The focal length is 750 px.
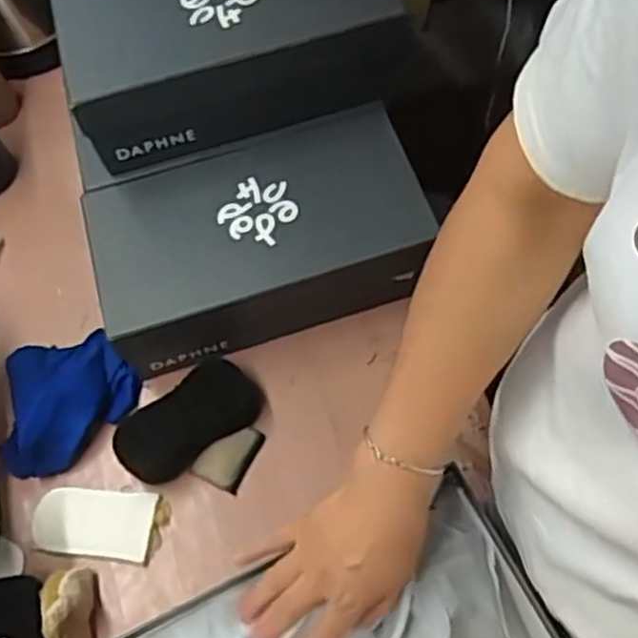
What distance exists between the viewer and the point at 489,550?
0.535m

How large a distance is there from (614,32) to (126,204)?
0.491 m

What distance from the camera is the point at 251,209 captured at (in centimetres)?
67.0

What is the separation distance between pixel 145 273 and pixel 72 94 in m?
0.155

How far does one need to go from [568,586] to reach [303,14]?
49.8 centimetres

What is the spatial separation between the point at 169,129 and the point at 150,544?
0.361m

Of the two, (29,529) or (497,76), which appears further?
(497,76)

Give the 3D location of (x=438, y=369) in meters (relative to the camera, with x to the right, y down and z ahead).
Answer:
(0.071, 0.030, 0.440)

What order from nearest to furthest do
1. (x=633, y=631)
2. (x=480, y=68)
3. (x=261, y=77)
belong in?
(x=633, y=631)
(x=261, y=77)
(x=480, y=68)

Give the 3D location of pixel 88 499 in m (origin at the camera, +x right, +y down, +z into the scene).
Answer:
(-0.197, 0.154, 0.647)

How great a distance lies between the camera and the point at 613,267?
11.66 inches

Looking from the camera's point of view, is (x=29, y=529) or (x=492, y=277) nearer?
(x=492, y=277)

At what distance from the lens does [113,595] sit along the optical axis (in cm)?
61.6

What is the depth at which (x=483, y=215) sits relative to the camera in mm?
408

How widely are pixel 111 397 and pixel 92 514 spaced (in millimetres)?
109

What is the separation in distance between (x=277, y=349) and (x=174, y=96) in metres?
0.244

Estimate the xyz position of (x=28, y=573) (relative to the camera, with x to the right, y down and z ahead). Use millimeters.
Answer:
(-239, 209, 626)

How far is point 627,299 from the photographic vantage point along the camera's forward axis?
284mm

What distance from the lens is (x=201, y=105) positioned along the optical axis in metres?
0.657

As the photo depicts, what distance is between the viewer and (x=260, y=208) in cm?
67.1

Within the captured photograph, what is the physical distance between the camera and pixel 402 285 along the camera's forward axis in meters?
0.689

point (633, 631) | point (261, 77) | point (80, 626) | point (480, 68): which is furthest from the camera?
point (480, 68)

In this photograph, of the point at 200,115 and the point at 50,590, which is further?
the point at 200,115
